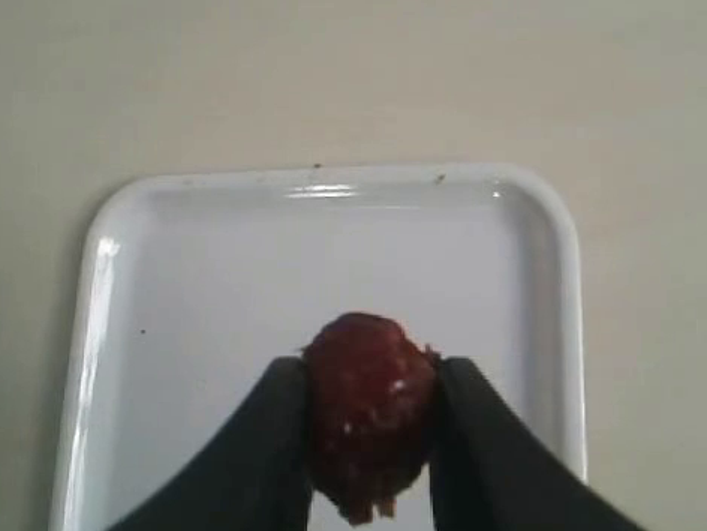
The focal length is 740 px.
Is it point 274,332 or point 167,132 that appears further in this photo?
point 167,132

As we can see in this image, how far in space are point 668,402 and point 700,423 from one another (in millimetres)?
10

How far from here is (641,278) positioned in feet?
0.784

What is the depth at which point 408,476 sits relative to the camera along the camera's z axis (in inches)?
4.29

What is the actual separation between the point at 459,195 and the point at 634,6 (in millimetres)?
89

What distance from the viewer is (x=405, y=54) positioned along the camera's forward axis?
0.279m

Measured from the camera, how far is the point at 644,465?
0.233 meters

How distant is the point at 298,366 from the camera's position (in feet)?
0.371

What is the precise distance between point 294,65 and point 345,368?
8.25 inches

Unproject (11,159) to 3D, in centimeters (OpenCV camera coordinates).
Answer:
(-15.7, -4.9, 34.4)

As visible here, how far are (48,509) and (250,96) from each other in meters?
0.185

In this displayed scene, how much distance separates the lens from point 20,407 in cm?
32.3

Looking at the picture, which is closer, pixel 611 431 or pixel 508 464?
pixel 508 464

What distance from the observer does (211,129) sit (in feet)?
1.005

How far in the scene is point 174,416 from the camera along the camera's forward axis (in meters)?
0.292

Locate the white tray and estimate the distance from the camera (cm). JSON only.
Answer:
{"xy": [193, 266], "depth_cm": 29.8}

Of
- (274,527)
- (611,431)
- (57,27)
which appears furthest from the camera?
(57,27)

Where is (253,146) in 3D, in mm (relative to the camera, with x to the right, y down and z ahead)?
(-40, -48, 298)
